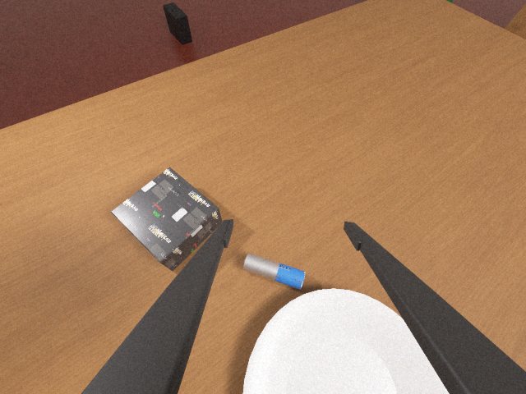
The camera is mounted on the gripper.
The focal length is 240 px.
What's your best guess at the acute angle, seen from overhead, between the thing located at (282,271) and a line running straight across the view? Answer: 18°
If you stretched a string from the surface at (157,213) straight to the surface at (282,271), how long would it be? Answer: 15.6 centimetres
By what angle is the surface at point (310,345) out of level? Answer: 1°
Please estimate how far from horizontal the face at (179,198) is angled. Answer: 0°
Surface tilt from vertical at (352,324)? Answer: 68°
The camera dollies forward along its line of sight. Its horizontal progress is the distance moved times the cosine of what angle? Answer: 61°
